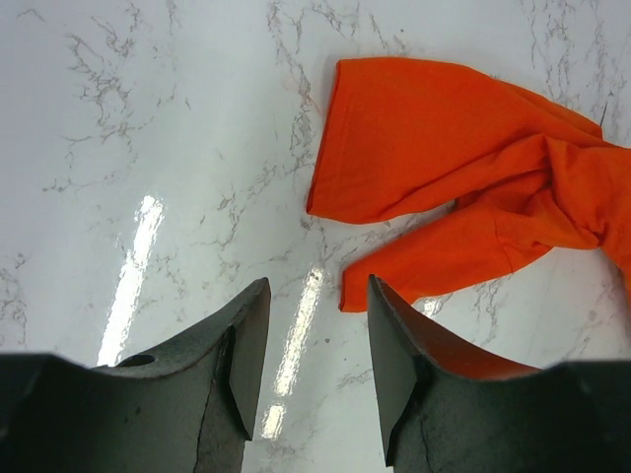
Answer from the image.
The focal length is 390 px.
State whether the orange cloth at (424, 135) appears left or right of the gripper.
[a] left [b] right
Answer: [b]
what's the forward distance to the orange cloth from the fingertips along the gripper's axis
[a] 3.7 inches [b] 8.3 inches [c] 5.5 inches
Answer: [b]
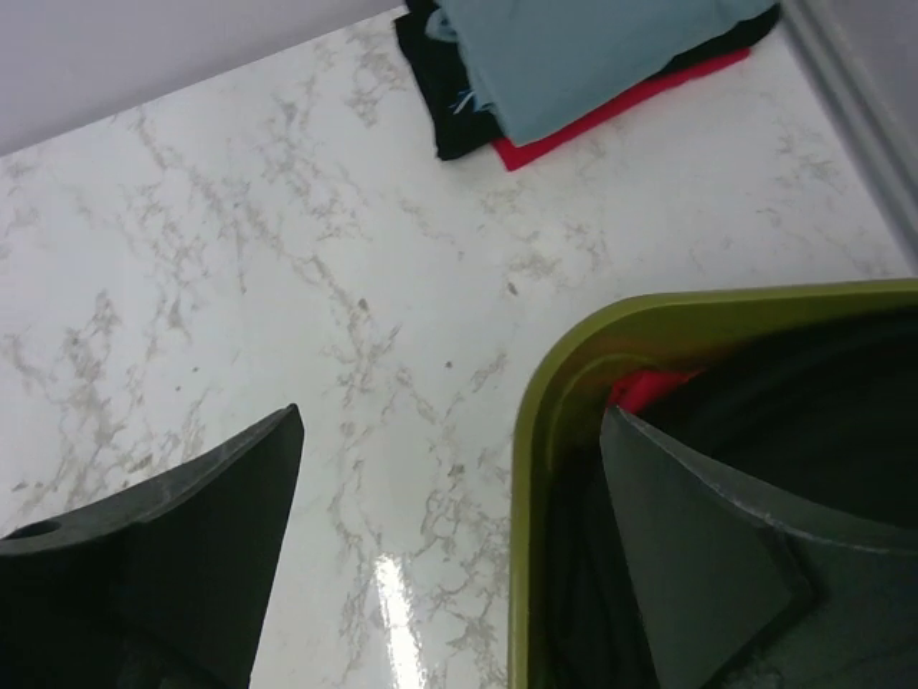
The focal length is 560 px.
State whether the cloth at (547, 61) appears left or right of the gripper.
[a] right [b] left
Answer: [a]
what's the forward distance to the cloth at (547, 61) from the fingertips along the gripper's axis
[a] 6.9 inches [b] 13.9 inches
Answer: [b]
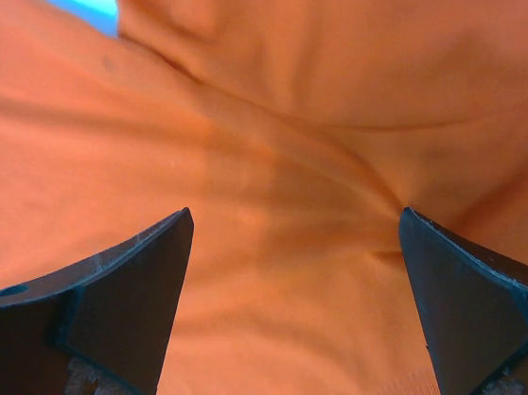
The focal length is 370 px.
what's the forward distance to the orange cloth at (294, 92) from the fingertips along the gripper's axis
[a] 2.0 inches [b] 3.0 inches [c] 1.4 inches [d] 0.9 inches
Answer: [a]
